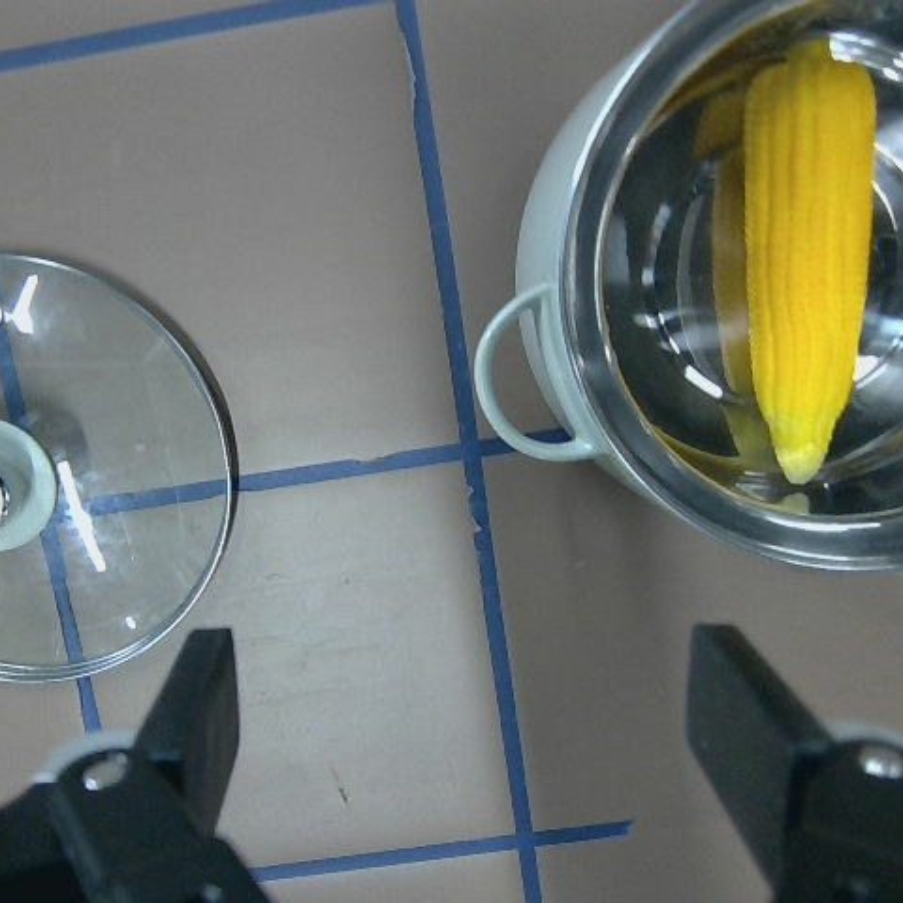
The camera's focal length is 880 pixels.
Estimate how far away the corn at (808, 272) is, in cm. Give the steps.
Actual size ≈ 18.3 cm
Edge pixels: (808, 44), (808, 478)
Apparent size = 478 − 44 = 434 px
Depth = focal length × actual size ÷ apparent size = 880 × 18.3 ÷ 434 = 37.1 cm
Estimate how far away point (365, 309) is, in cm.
46.6
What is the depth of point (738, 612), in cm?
49.1
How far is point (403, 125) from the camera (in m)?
0.448
